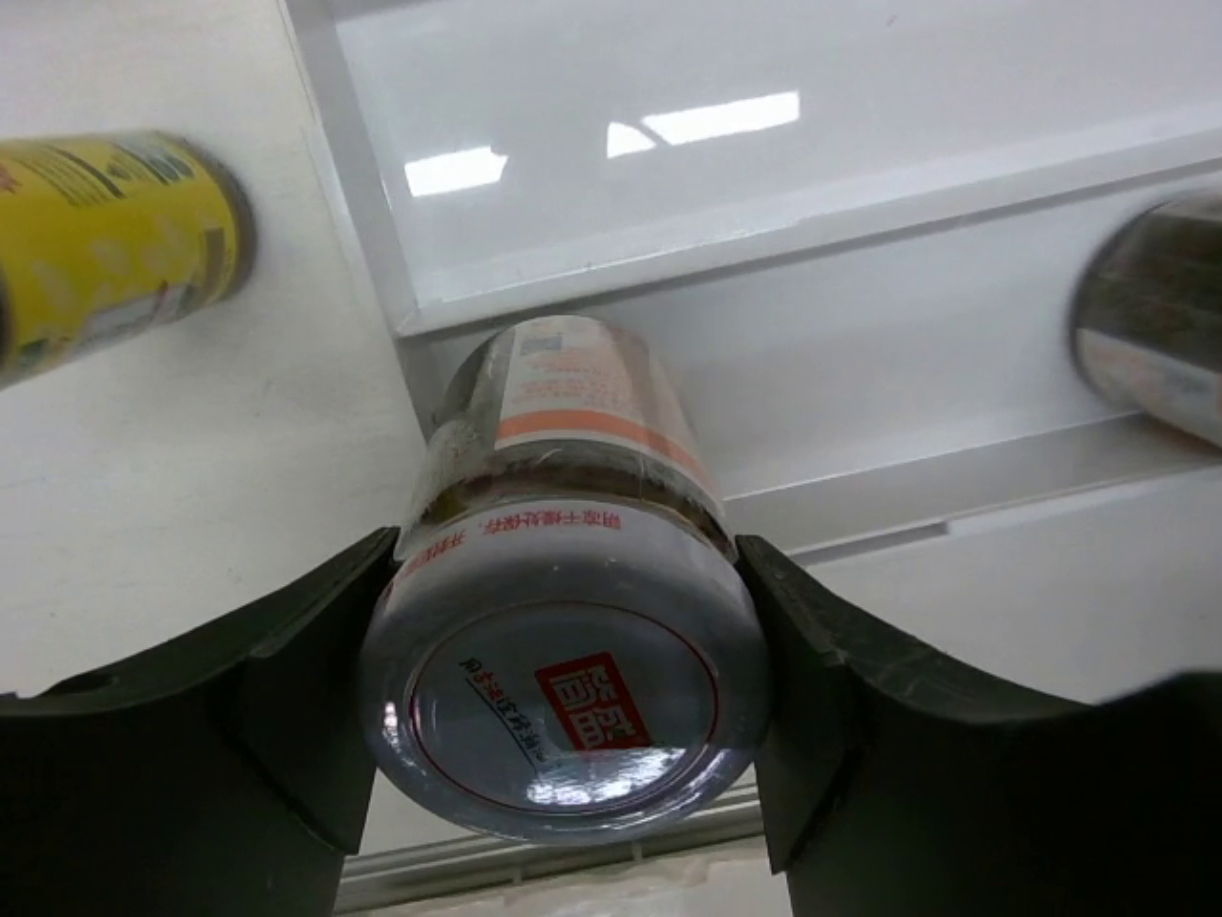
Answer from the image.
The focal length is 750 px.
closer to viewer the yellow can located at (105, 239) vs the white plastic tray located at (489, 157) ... The yellow can
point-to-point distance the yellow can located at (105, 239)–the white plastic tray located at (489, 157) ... 9.2 cm
